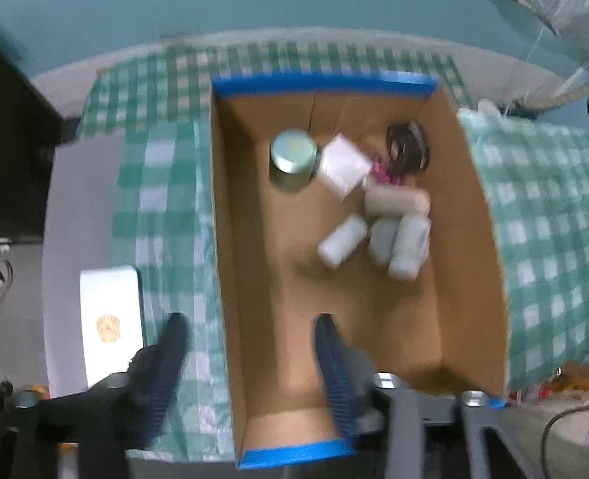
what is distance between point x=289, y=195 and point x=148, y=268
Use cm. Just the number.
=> 16.8
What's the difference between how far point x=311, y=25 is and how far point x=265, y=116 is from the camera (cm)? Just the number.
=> 44.3
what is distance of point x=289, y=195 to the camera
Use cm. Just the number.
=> 33.2
